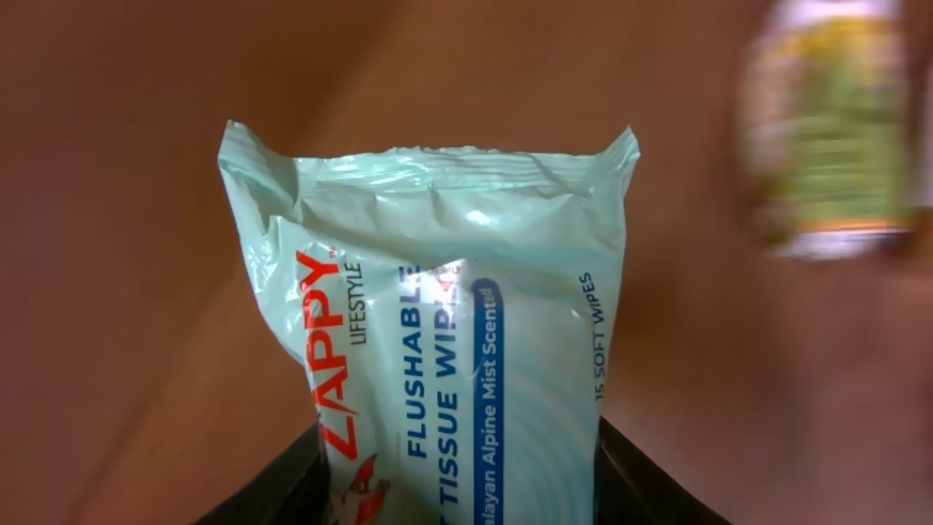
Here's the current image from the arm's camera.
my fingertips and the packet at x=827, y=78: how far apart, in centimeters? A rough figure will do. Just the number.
24
